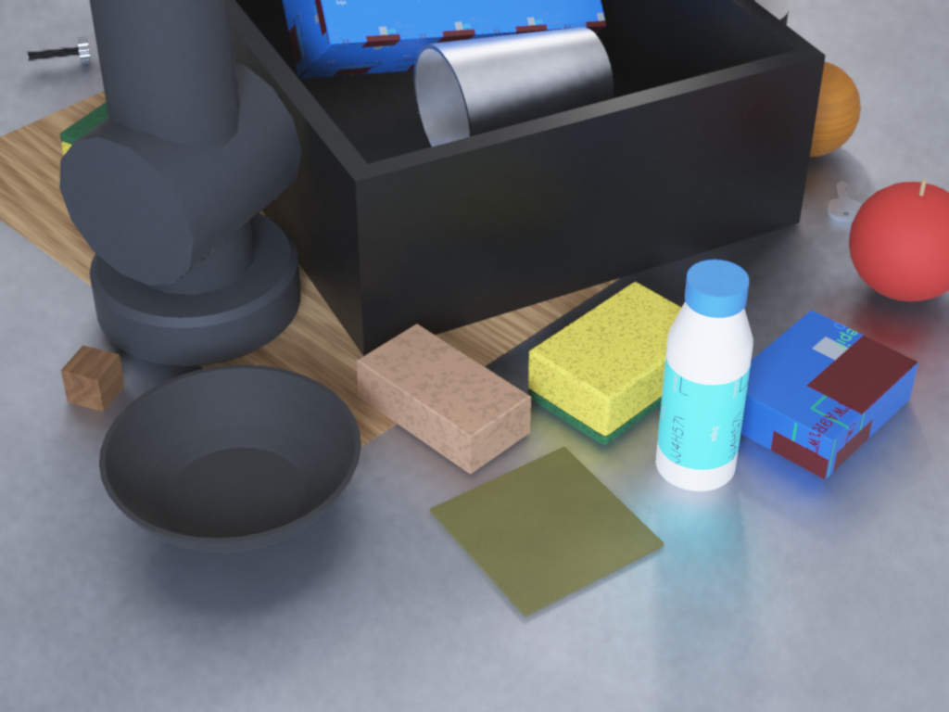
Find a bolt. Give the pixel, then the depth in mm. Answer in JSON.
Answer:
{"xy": [64, 52], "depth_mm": 1205}

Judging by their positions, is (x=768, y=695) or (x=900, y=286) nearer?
(x=768, y=695)

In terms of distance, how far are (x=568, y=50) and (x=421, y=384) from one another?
29.0 centimetres

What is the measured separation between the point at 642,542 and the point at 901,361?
187 millimetres

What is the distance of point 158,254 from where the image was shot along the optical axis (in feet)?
2.981

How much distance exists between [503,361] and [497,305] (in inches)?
1.63

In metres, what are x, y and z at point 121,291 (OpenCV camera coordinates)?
(-0.199, -0.036, 0.950)

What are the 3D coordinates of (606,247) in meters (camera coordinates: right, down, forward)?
(0.078, -0.065, 0.999)

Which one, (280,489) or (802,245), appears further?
(802,245)

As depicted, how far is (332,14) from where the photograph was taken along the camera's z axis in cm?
104.2

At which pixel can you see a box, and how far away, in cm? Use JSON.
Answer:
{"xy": [444, 398], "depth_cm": 89.2}

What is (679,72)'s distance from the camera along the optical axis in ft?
3.680

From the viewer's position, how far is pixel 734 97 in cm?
97.4

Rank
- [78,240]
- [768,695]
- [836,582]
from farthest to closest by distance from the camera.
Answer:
[78,240] → [836,582] → [768,695]

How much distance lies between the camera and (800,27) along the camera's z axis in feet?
4.133

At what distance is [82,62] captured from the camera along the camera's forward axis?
47.55 inches

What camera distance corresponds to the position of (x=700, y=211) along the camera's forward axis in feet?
3.338

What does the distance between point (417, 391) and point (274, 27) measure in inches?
17.93

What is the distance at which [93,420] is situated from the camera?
920 mm
